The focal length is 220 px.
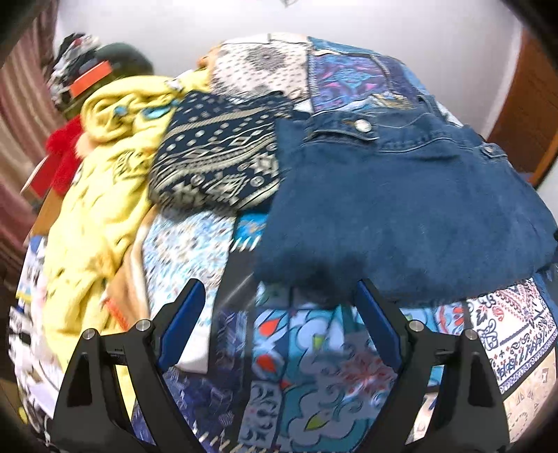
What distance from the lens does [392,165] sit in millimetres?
195

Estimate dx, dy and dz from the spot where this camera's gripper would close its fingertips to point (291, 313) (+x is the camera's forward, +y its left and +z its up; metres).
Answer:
(0.035, -0.009, -0.039)

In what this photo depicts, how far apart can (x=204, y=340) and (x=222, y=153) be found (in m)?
0.203

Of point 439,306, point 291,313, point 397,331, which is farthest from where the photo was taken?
point 291,313

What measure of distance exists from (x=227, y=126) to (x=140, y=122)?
0.154 m

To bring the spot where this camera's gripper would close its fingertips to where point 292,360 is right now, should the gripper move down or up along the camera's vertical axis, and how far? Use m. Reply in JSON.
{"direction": "down", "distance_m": 0.070}

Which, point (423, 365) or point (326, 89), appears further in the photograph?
point (326, 89)

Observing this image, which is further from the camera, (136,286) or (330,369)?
(136,286)

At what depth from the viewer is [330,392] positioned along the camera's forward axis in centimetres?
10.8

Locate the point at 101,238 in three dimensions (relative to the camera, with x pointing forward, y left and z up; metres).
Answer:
(0.192, 0.216, -0.017)

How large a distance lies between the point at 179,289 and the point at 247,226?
97mm

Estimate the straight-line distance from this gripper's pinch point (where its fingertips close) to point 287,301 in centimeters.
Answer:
5.2

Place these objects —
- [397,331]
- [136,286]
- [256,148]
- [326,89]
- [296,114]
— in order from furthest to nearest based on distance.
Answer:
[326,89] > [296,114] > [256,148] > [136,286] > [397,331]

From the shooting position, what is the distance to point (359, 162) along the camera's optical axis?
0.639ft

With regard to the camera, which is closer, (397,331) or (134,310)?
(397,331)

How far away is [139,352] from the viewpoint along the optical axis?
0.052m

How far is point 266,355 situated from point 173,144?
0.251 metres

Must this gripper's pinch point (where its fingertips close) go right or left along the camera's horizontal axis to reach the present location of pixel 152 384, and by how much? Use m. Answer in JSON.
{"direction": "left", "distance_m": 0.037}

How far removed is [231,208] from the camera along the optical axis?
225 millimetres

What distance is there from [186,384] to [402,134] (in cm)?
36.1

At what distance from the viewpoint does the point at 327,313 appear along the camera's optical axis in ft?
0.504

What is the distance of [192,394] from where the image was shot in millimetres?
129

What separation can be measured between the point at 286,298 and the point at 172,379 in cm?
13.6

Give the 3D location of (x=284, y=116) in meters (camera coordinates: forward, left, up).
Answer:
(0.267, -0.005, 0.147)

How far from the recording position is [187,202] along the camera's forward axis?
218 mm

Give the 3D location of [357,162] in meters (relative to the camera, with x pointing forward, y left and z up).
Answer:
(0.195, -0.076, 0.061)

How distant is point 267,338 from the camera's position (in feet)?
0.526
